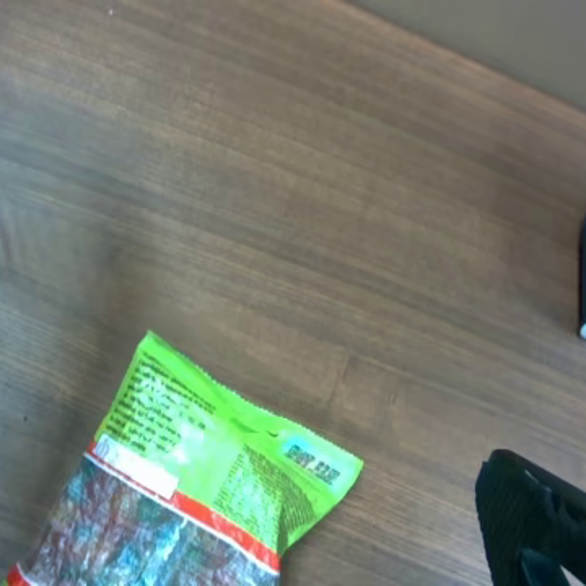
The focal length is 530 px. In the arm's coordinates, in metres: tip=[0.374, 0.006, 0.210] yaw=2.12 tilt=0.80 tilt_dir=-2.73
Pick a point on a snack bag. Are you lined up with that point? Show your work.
Snack bag: pixel (207, 481)
Where the gripper would land if lowered straight down: (160, 478)
Gap right in the image ≈ 0.023 m
Gap up in the image ≈ 0.000 m
Image right, in the arm's axes = (cos(yaw), sin(yaw)) = (cos(2.12), sin(2.12)) = (-0.522, 0.853)
Image up, in the arm's axes = (-sin(yaw), cos(yaw)) = (-0.853, -0.522)
Move = gap right × image right + gap up × image up = 0.023 × (-0.522, 0.853) + 0.000 × (-0.853, -0.522) = (-0.012, 0.020) m
New position = tip + move = (0.374, 0.006) + (-0.012, 0.020) = (0.362, 0.026) m
Length of the move = √((-0.012)² + 0.020²) = 0.023 m
Lined up (within 0.02 m)? 0.023 ≥ 0.02, so no
